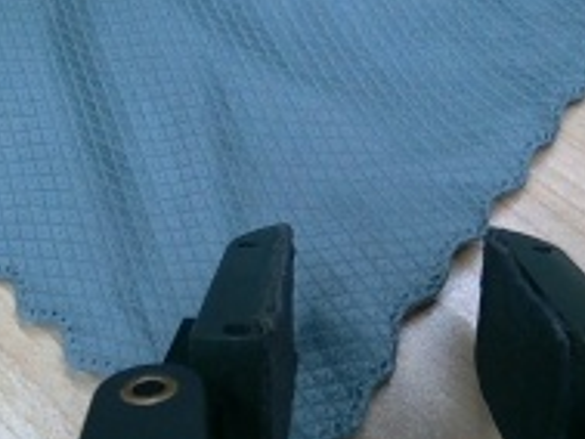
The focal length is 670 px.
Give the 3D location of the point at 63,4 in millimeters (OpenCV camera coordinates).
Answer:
(-50, -47, 153)

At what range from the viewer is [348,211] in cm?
12.4

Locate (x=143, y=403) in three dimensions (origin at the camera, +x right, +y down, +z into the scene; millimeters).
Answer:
(-15, 18, 67)

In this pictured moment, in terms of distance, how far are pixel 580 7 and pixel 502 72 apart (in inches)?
1.05

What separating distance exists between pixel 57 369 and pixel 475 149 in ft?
0.280

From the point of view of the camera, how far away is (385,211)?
123 mm

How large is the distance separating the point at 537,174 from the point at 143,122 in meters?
0.077

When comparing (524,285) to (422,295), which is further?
(422,295)

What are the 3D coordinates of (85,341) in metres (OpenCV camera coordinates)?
(-0.034, 0.021, 0.113)

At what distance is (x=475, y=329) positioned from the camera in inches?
4.38

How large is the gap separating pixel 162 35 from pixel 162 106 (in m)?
0.020

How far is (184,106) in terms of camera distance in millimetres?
139

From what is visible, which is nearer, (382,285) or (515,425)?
(515,425)

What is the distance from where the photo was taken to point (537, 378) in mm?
73

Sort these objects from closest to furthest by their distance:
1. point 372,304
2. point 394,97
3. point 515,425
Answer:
1. point 515,425
2. point 372,304
3. point 394,97

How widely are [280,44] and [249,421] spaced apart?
0.096 meters

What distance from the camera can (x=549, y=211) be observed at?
0.122 meters

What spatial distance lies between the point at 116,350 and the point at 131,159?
1.65 inches

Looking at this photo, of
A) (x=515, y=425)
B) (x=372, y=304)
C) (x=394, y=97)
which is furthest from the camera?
(x=394, y=97)

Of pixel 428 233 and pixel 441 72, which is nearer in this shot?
pixel 428 233

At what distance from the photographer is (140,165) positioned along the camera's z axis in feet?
0.432

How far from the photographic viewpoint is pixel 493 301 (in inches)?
3.50

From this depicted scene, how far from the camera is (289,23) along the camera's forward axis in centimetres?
15.1
